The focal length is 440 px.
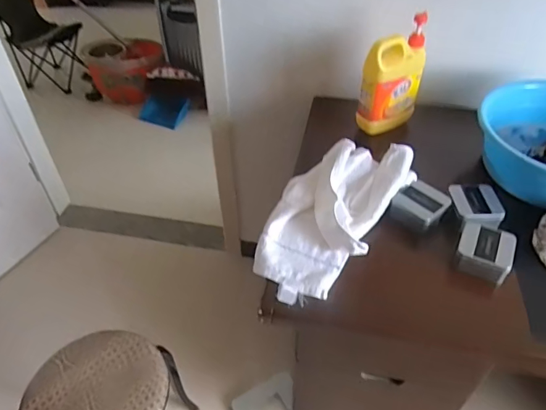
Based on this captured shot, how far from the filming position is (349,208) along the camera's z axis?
889 millimetres

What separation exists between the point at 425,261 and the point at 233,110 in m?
0.772

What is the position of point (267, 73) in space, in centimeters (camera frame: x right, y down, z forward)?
(-1.5, -38.2, 128.9)

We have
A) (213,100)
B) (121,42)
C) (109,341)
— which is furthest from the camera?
(121,42)

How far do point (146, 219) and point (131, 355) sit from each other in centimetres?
109.1

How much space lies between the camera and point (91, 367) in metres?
0.990

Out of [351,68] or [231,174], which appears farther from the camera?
[231,174]

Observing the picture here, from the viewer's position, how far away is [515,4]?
1.574 meters

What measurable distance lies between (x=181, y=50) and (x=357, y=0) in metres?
1.598

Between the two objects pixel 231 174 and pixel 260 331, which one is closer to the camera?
pixel 231 174

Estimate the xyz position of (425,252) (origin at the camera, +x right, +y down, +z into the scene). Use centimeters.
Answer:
(29.7, 9.3, 86.4)

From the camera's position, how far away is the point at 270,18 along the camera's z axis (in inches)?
47.01

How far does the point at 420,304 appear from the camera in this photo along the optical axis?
0.874 metres

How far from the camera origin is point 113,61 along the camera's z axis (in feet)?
8.388

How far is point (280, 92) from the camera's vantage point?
1316mm

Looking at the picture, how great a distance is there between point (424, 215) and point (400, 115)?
0.349 metres

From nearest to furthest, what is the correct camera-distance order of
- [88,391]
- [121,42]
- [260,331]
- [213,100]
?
[88,391], [213,100], [260,331], [121,42]

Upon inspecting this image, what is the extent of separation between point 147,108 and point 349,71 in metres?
1.761

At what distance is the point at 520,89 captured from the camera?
3.314 ft

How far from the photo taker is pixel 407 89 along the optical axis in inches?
40.81

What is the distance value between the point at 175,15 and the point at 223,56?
1.497 meters

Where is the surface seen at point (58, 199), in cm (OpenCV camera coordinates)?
(-97.3, -2.4, 202.3)
